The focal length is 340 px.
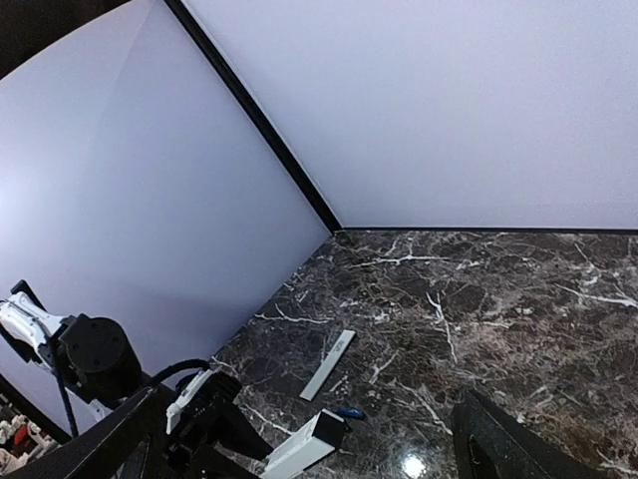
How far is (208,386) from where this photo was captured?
0.230 m

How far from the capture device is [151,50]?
30.33 inches

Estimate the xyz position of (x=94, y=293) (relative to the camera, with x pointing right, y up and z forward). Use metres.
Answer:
(-0.528, -0.130, 0.718)

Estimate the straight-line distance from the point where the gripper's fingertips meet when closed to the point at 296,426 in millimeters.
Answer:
464

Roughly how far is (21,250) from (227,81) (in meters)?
0.711

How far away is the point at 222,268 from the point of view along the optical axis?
899mm

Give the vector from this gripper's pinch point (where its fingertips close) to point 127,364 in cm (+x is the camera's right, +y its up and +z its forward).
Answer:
(-15.8, -5.5, 16.0)

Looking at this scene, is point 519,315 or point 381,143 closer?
point 519,315

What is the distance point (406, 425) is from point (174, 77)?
0.945 m

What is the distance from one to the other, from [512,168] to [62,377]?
70.3 cm

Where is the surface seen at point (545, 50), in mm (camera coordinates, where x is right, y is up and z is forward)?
(320, 257, 336)

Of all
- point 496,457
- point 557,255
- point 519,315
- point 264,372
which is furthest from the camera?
point 264,372

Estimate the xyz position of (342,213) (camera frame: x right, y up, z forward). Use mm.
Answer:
(98, 82, 1008)

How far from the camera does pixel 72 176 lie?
0.684 m

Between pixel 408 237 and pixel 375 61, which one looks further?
pixel 408 237

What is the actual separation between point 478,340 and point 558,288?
14.1cm

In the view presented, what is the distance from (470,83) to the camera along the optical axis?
46.1 centimetres

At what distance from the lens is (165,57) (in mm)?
794

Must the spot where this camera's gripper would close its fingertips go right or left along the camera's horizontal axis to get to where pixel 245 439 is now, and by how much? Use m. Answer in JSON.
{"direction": "left", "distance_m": 0.062}

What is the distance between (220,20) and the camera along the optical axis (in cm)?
74.3

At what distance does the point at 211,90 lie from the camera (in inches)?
34.36

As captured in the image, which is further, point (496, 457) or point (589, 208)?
point (589, 208)

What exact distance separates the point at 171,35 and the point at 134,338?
833 mm

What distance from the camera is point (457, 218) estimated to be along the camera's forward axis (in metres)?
0.681

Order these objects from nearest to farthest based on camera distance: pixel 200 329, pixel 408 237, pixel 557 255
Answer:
pixel 557 255, pixel 408 237, pixel 200 329

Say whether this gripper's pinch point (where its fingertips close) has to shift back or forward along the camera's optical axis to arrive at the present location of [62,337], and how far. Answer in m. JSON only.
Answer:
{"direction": "forward", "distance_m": 0.147}

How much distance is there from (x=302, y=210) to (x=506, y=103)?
0.688 meters
